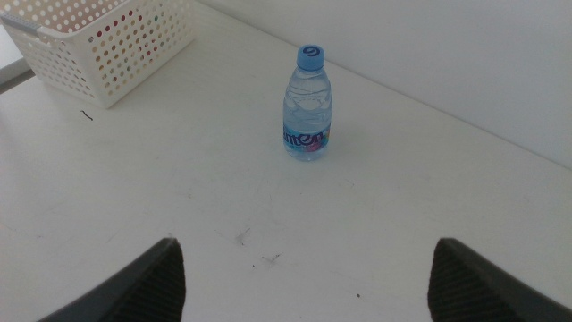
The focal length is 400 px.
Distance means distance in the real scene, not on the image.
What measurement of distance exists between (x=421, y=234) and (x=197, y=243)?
27.2 cm

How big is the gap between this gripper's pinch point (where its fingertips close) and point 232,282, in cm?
35.2

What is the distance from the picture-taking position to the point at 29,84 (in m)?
0.66

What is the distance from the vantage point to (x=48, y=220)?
499 millimetres

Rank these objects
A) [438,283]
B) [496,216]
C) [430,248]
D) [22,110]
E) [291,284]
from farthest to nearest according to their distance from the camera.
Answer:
[22,110] > [496,216] > [430,248] > [291,284] > [438,283]

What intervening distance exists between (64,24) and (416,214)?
0.64 metres

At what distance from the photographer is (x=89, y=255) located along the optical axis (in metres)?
0.47

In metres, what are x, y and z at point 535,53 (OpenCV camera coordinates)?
(0.317, -0.136, 0.502)

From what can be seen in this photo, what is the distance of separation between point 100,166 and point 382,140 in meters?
0.40

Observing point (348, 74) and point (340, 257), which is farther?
point (348, 74)

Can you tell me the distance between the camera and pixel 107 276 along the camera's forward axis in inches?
17.85

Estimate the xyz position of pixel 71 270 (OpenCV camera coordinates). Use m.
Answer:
(-0.236, 0.121, 0.457)

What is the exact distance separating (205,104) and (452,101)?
38.4 centimetres

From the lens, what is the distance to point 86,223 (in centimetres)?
49.7

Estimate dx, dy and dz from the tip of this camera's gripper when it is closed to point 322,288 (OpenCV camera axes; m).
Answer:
(0.039, 0.107, 0.330)

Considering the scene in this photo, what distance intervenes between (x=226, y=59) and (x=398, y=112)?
312 mm

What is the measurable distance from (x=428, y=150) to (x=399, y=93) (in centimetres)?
12.8

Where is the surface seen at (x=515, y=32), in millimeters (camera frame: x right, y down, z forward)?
(292, -162, 503)

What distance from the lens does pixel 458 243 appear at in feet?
0.37

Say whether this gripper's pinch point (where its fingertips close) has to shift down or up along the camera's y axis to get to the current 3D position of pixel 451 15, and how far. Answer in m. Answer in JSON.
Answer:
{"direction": "up", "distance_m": 0.228}

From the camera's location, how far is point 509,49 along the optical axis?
51.9 cm

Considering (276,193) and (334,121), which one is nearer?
(276,193)

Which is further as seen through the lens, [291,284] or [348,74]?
[348,74]

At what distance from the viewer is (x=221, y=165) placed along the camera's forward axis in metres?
0.56

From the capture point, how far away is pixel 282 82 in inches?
26.92

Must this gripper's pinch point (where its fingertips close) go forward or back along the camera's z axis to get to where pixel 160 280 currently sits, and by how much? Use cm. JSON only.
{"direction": "back", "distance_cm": 2.0}

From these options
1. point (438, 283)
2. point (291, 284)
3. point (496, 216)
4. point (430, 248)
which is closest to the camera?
point (438, 283)
